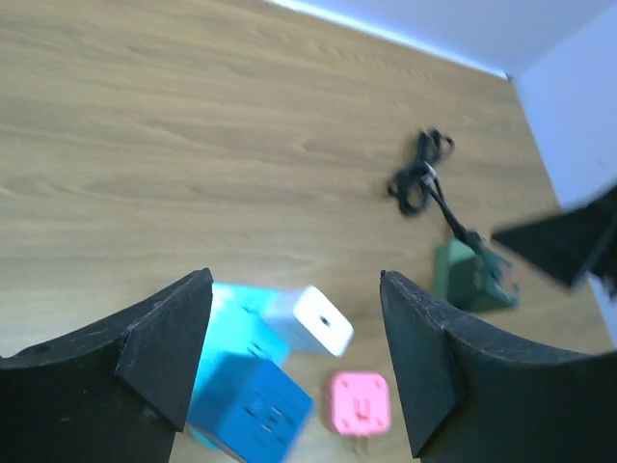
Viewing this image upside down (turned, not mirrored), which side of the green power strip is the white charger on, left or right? right
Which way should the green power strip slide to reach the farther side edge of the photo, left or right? left
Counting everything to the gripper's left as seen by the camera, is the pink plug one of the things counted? no
